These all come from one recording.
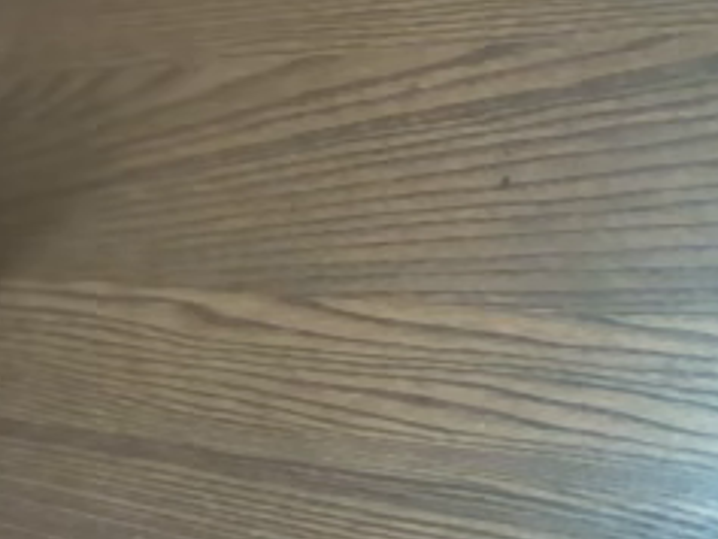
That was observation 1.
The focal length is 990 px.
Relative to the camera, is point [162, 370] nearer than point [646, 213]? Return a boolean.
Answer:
False
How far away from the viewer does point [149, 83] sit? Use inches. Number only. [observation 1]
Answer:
21.2
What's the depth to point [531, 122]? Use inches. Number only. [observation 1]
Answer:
16.5
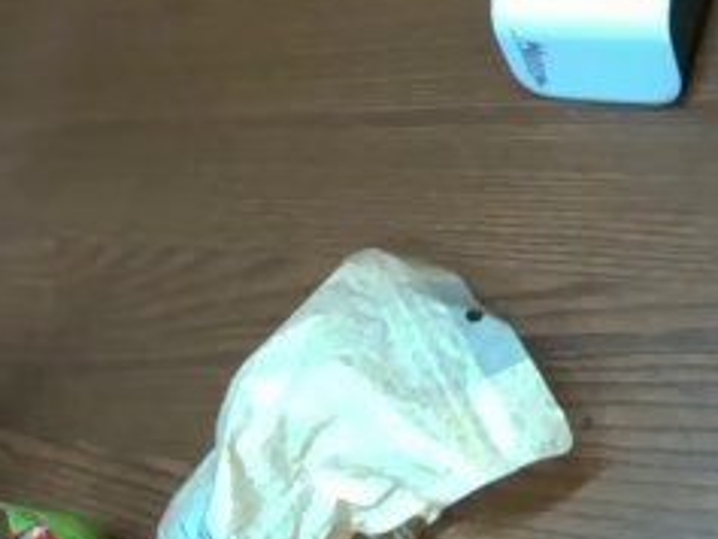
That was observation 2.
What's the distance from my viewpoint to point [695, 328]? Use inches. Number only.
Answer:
16.0
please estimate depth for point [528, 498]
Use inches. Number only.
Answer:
16.3
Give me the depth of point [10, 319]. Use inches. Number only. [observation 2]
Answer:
25.4
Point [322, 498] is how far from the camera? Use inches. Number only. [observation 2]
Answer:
16.0
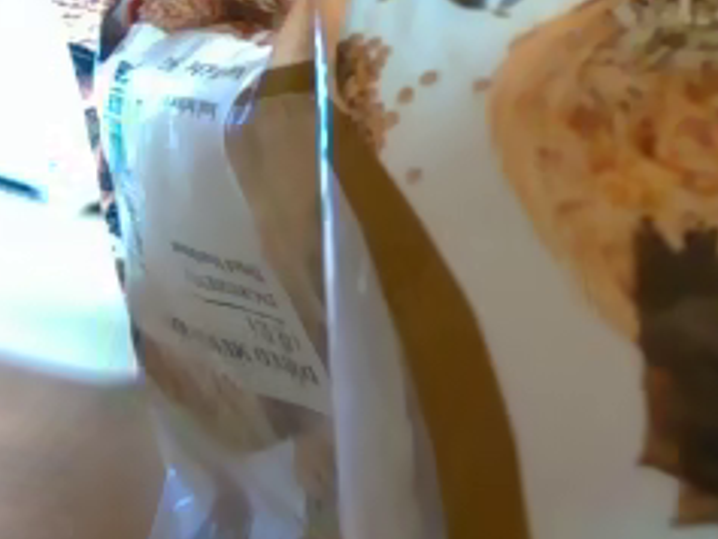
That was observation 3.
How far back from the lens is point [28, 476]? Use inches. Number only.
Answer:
10.4
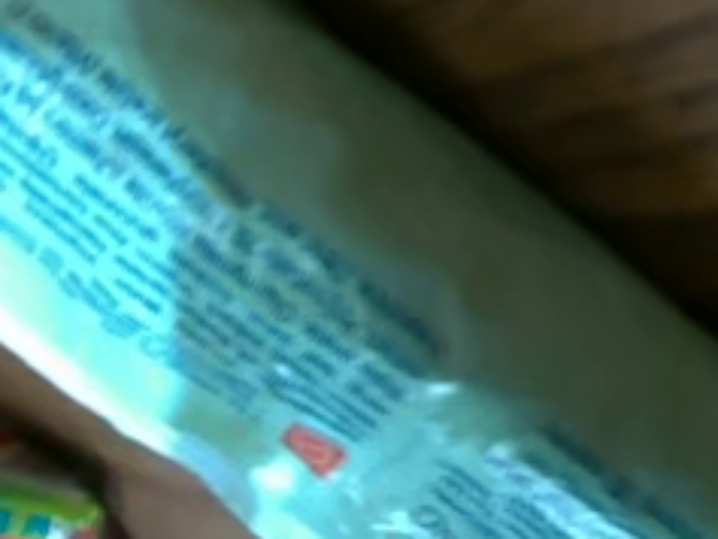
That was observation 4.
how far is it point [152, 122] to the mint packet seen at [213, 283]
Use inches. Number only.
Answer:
0.5
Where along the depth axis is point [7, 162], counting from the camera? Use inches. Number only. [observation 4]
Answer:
3.1
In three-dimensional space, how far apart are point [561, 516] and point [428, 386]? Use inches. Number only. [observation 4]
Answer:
0.6
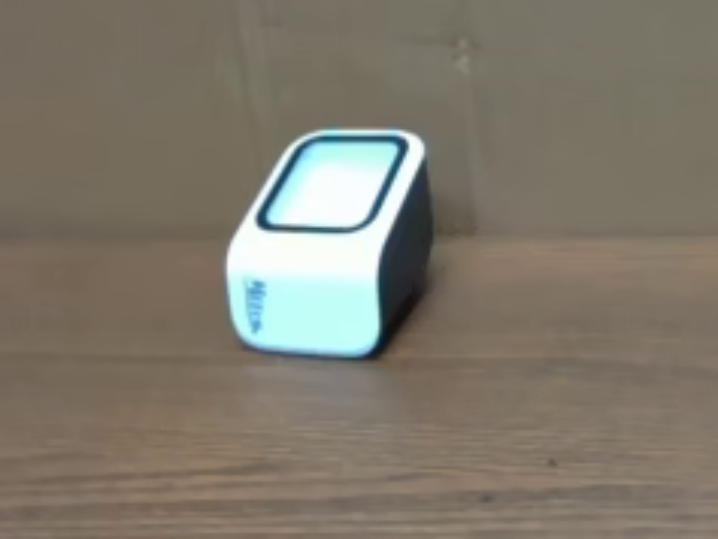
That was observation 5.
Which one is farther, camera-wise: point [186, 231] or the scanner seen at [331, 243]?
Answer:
point [186, 231]
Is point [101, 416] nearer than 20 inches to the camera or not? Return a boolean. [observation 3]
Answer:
True
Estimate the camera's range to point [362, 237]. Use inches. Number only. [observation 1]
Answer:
17.6
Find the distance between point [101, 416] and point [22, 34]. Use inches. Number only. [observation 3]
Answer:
4.1
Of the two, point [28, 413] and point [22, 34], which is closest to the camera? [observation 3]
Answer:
point [22, 34]
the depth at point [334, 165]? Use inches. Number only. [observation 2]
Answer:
22.0
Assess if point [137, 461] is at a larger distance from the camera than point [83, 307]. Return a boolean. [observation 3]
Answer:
True
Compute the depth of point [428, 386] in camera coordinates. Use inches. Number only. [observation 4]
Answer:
2.8
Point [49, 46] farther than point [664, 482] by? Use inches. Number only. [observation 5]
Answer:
12.9
